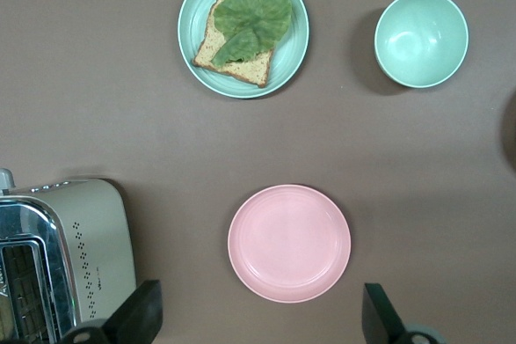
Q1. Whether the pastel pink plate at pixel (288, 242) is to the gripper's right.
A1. yep

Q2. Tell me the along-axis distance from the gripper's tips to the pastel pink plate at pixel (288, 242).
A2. 401mm forward.

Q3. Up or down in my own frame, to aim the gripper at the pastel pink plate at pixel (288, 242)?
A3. Down.

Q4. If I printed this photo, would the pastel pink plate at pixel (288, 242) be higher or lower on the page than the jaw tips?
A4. Higher.

